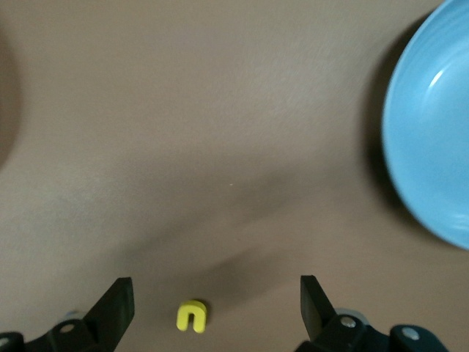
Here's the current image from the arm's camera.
Compute the x-y correction (end-effector frame, no approach) needed to point the gripper at the blue plate @ 426,122. Use a full sentence. -> To face the blue plate @ 426,122 head-on, the hand should translate 0.155 meters to the right and 0.095 meters up.
How far must you still advance to be level with the blue plate @ 426,122? Use a full sentence. -> Projected onto the approach axis, the distance from the fingertips to the blue plate @ 426,122 comes to 0.059 meters.
